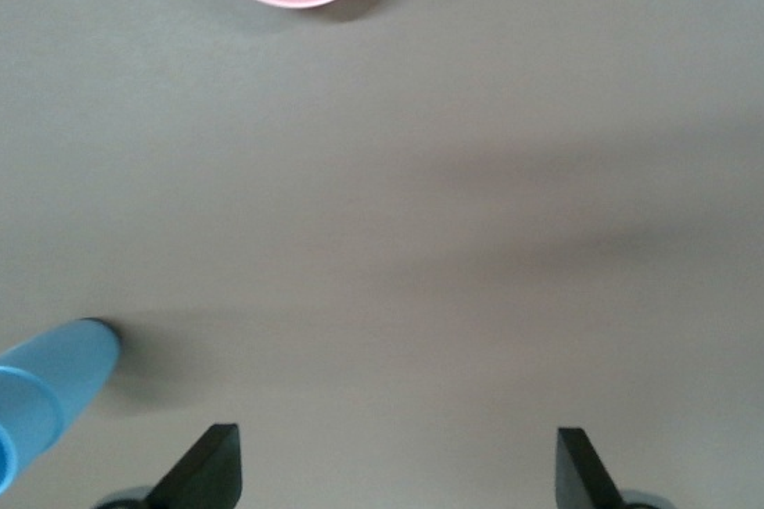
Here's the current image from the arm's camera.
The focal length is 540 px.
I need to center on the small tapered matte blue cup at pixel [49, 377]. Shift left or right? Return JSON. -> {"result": "left"}
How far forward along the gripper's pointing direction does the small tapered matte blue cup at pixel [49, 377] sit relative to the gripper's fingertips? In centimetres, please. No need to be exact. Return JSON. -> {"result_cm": 23}
